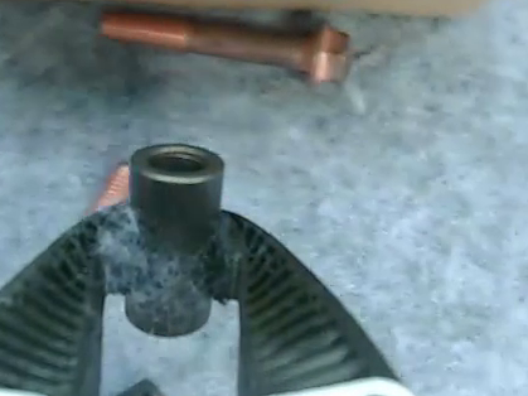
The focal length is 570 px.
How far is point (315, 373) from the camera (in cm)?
8.1
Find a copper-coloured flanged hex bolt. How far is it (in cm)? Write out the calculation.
Position in the image: (319, 54)
Opposite edges: (111, 39), (349, 56)
Size in the image = sqrt((349 - 111)**2 + (56 - 39)**2) = 239 px
Actual size ~ 7.2 cm
Depth = focal length * actual size / size in the image = 570 * 7.2 / 239 = 17.2 cm
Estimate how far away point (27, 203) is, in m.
0.184
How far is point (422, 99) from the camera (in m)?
0.166
